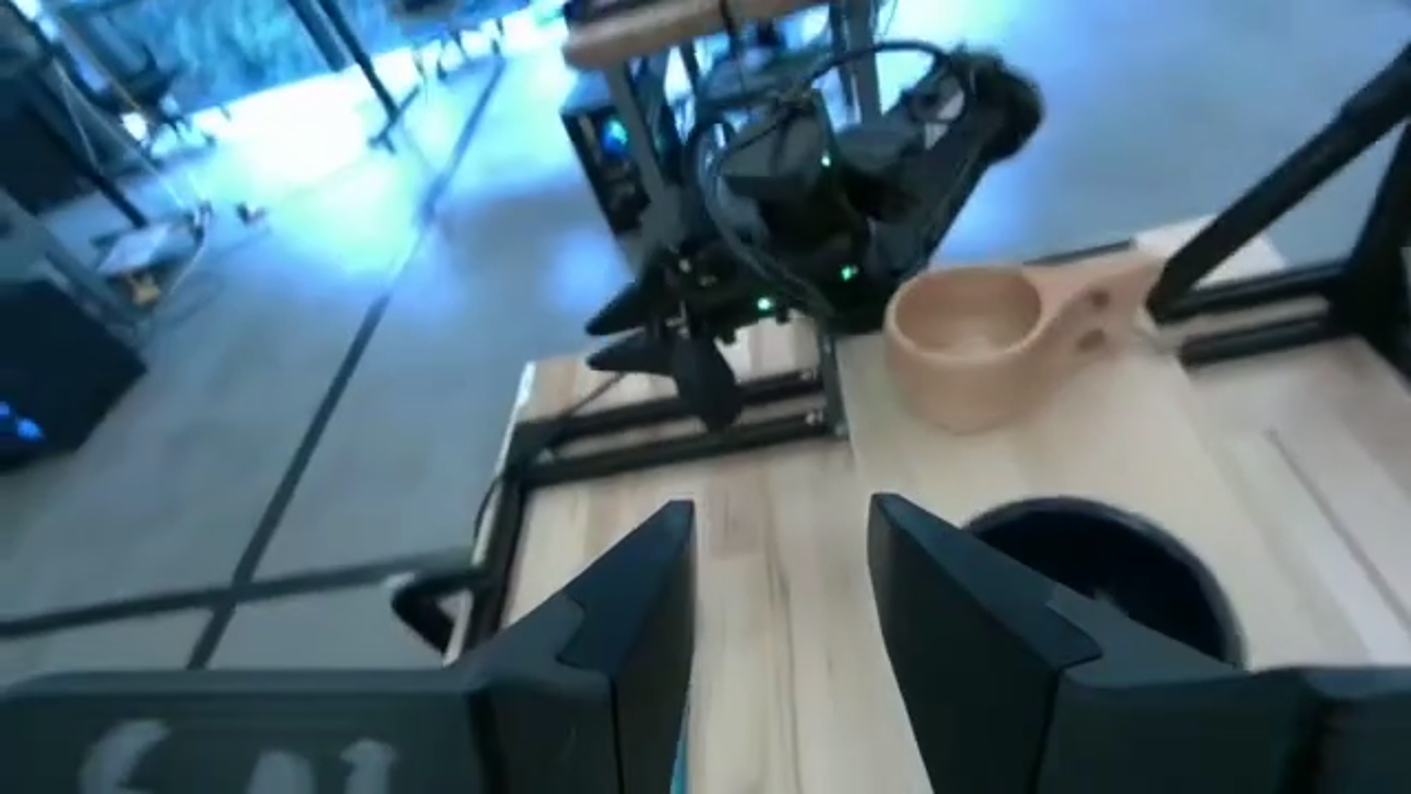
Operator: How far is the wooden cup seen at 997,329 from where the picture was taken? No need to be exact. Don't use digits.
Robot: four hundred fifty-four millimetres
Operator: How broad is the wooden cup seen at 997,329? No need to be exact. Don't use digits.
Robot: eighty-four millimetres
